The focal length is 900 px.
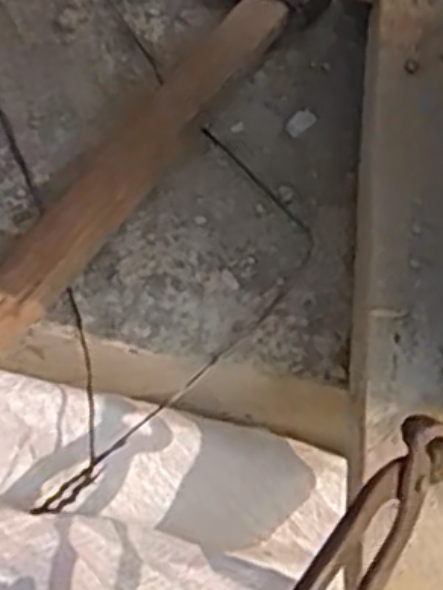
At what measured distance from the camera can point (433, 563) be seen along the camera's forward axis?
425 millimetres

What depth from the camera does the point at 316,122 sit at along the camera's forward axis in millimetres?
548

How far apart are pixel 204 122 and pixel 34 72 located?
118 millimetres

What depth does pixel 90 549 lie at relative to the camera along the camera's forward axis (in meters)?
0.439

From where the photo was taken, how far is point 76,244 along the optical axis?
1.572 ft

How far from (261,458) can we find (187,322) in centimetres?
9.4

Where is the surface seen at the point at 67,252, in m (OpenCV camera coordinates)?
(-0.082, -0.023, 0.476)

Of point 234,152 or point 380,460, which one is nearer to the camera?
point 380,460

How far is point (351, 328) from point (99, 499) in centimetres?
16.3

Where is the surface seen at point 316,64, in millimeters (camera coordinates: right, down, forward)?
(61, -149, 568)

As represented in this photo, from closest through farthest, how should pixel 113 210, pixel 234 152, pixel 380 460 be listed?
pixel 380 460, pixel 113 210, pixel 234 152

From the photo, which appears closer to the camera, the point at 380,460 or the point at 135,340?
the point at 380,460

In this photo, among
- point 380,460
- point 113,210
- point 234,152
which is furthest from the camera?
point 234,152

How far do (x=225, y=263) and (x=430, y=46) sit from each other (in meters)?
0.177

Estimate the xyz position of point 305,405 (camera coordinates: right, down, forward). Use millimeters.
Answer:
(48, 62, 525)

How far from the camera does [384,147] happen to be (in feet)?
1.610

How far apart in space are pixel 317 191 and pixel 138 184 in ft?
0.350

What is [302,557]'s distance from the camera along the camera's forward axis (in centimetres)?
55.3

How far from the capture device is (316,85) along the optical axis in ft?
1.843

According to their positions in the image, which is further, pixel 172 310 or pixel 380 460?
pixel 172 310

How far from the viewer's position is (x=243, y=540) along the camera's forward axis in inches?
21.04

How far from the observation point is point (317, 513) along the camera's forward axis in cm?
53.7

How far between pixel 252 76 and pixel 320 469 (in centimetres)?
24.3
